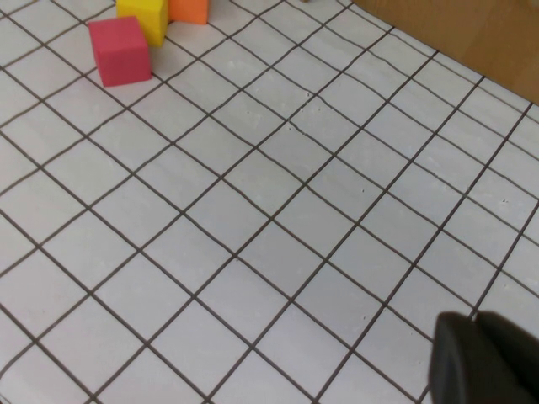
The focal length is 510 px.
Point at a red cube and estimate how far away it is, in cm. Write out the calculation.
Location: (119, 42)
Edge pixels: (94, 56), (147, 45)
Span in the image = sqrt((147 - 94)^2 + (56 - 45)^2) = 54 px
Real span ≈ 3.9 cm
Depth = focal length * real span / span in the image = 510 * 3.9 / 54 = 36.8 cm
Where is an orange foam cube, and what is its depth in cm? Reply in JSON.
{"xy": [188, 14], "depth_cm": 44.6}
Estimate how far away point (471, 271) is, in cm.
35.9
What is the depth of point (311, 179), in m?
0.38
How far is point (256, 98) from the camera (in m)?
0.42
